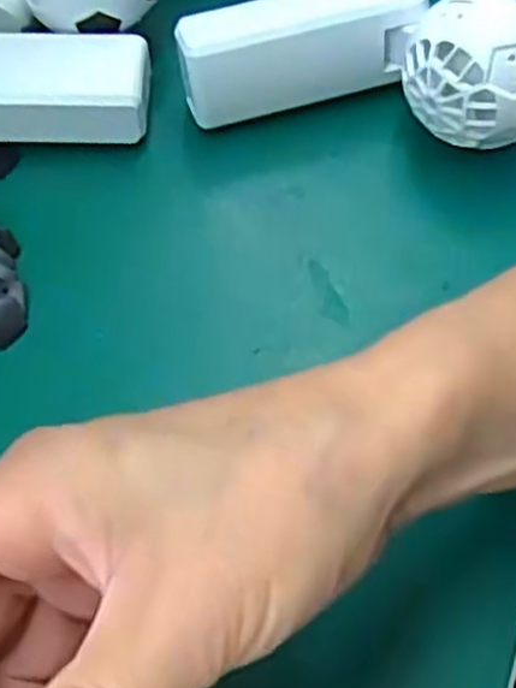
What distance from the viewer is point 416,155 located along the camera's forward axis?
35.9cm

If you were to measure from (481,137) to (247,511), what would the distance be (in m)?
0.21

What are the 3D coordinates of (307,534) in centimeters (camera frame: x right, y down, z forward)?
(1.0, 3.7, 17.4)

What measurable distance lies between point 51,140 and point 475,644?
0.824 feet

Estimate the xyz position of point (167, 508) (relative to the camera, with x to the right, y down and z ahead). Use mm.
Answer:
(-18, 32, 174)

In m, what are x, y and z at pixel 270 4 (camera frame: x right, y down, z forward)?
(0.005, -0.140, 0.337)

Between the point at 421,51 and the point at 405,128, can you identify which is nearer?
the point at 421,51

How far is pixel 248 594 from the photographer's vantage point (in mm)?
168

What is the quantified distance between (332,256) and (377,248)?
1.9 centimetres

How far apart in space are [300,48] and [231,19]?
0.101 ft

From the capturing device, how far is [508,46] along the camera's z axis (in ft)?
1.01

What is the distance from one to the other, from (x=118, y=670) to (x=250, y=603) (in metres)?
0.03

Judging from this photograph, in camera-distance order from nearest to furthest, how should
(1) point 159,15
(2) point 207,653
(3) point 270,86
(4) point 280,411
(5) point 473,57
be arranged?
(2) point 207,653, (4) point 280,411, (5) point 473,57, (3) point 270,86, (1) point 159,15

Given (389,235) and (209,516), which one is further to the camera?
(389,235)

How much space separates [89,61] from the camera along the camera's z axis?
1.155 feet

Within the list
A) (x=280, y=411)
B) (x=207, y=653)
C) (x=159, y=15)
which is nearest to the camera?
(x=207, y=653)

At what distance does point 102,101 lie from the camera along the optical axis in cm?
34.0

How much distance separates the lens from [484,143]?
33.8 centimetres

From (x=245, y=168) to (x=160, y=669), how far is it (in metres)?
0.24

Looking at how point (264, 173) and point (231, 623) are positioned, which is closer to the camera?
point (231, 623)

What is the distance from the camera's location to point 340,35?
1.125ft

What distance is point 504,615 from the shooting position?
0.912 feet

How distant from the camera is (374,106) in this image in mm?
370
